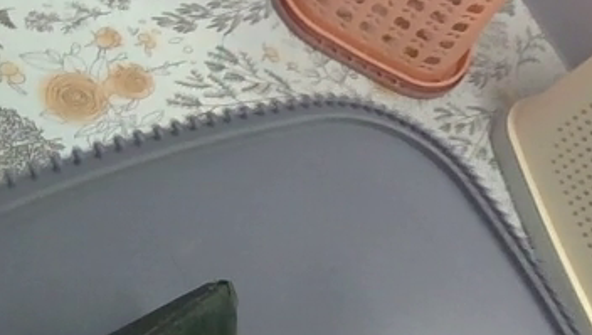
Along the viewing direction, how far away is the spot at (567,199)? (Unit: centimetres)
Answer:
The z-distance from the camera to the spot at (567,199) is 60.9 centimetres.
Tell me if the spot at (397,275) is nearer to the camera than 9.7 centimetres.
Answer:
no
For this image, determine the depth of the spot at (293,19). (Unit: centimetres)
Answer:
The spot at (293,19) has a depth from the camera of 64.1 centimetres.
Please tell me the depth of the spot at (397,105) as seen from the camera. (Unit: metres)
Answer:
Relative to the camera, the spot at (397,105) sits at a depth of 0.651 metres.
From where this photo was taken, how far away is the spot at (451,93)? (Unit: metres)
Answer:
Seen from the camera, the spot at (451,93) lies at a depth of 0.685 metres.
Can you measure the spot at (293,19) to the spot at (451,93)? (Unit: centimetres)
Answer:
Taking depth into account, the spot at (293,19) and the spot at (451,93) are 16.5 centimetres apart.
